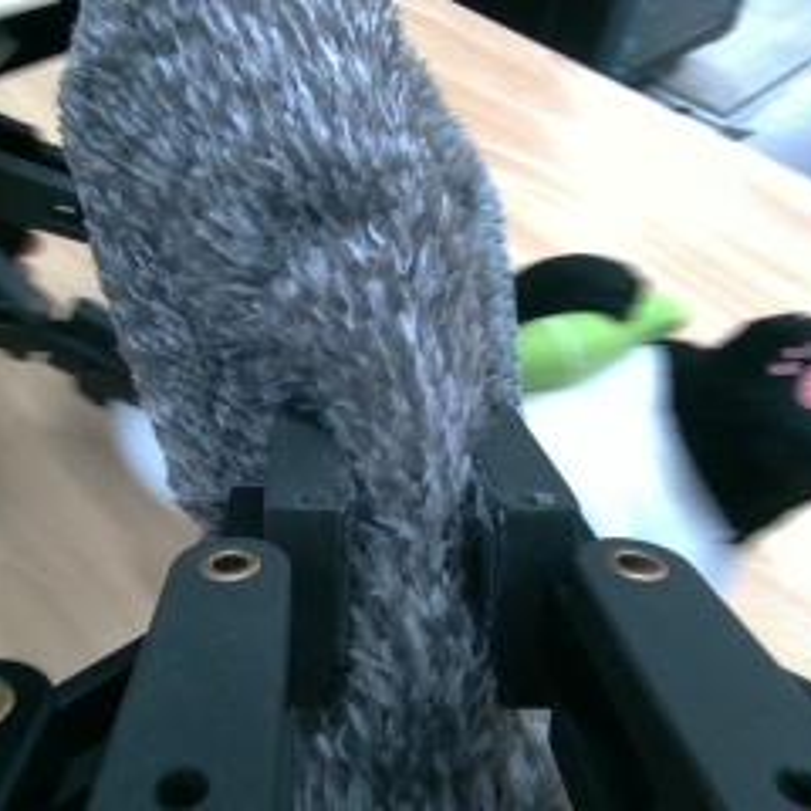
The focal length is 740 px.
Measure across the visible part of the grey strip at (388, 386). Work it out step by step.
Real size ≈ 5.1 cm
Endpoints: (165, 448), (510, 353)
Size in the image = sqrt((510 - 165)^2 + (448 - 353)^2) = 358 px
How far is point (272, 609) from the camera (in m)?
0.06
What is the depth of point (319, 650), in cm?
7.8
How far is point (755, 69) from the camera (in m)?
1.77
